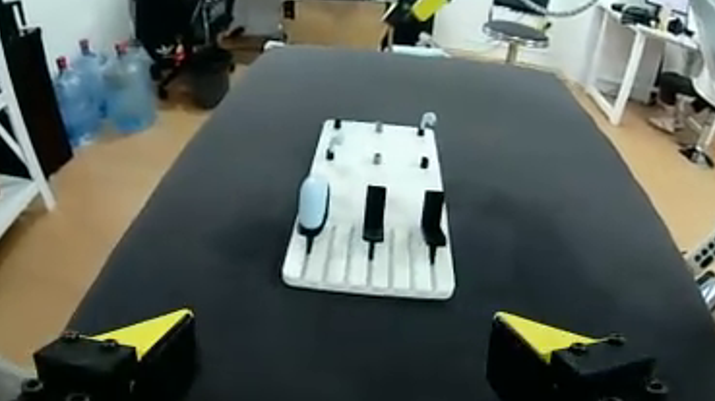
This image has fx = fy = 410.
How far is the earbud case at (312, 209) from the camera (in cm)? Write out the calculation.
Physical span ~ 5.8 cm
Edge pixels: (310, 237), (316, 176)
Span in the image = sqrt((316 - 310)**2 + (237 - 176)**2) = 61 px
Depth = focal length * physical span / span in the image = 410 * 5.8 / 61 = 39.0 cm
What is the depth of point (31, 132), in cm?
148.0
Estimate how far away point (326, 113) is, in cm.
63.8
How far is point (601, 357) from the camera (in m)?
0.065
